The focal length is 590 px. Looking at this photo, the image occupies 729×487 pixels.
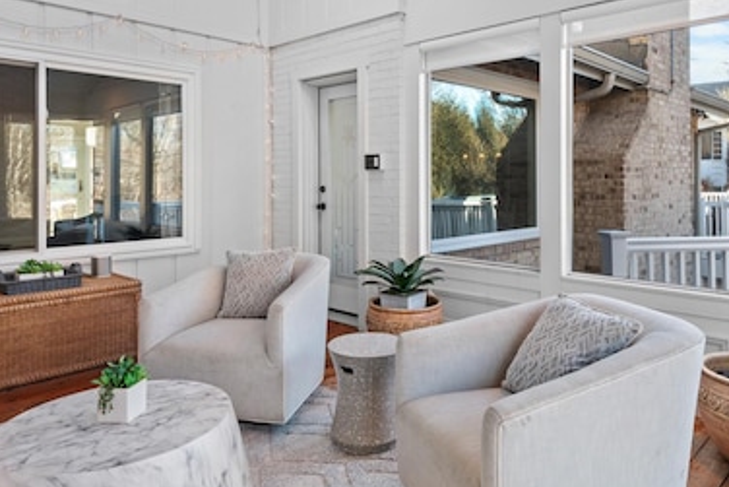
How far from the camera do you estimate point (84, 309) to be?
3917mm

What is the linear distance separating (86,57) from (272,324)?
2780mm

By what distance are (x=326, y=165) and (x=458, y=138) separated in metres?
1.41

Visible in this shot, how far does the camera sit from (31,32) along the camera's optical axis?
4039 millimetres

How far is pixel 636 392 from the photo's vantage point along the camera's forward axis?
1.59m

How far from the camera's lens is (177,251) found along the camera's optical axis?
4.89 m

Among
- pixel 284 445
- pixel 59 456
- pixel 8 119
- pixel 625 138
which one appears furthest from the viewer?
pixel 8 119

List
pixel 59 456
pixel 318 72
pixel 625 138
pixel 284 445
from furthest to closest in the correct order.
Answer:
pixel 318 72
pixel 625 138
pixel 284 445
pixel 59 456

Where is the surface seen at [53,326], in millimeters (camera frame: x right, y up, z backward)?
(-1926, -508, -3773)

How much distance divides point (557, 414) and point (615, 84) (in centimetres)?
249

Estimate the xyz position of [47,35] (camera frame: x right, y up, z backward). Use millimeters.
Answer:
(-2204, 1455, -4110)

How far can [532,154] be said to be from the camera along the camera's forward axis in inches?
149

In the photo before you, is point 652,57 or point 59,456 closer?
point 59,456

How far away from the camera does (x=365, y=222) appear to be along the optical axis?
15.2ft

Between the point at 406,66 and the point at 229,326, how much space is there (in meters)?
2.31

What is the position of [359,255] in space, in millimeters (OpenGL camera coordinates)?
(-31, -84, -4711)

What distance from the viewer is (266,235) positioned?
5.46 metres

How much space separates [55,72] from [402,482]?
375 centimetres

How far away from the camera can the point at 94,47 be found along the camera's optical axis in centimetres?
433

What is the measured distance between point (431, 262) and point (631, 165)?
1555 millimetres

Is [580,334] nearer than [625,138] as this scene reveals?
Yes

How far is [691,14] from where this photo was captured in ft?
9.62
